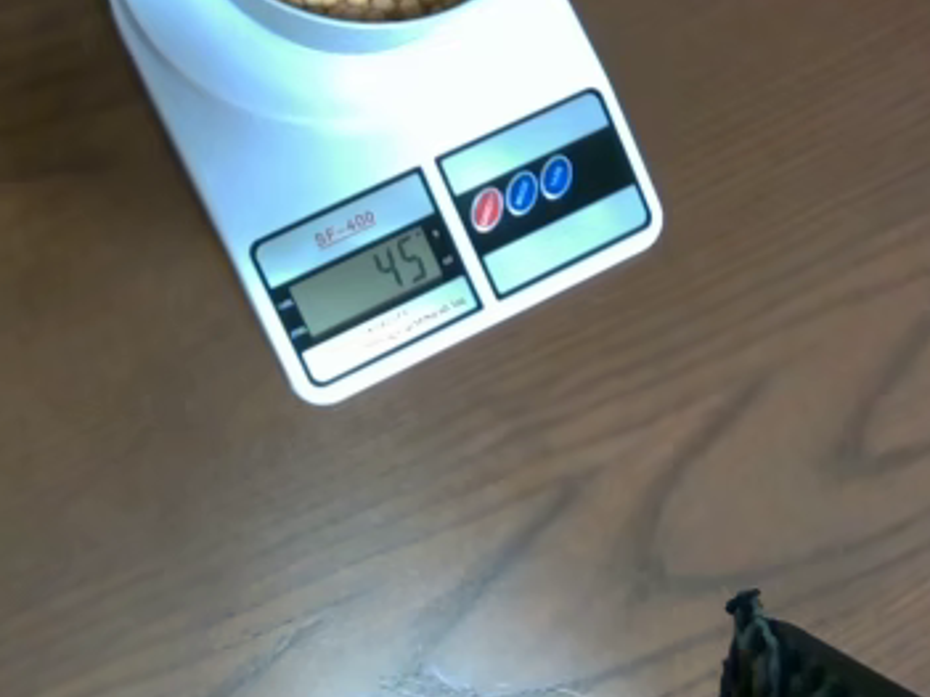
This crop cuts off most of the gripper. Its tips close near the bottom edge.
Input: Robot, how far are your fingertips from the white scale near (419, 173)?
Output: about 23.3 centimeters
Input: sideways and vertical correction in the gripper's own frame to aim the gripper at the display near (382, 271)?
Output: 1.4 centimeters to the right / 3.2 centimeters down
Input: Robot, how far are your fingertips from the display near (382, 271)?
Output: about 21.8 centimeters
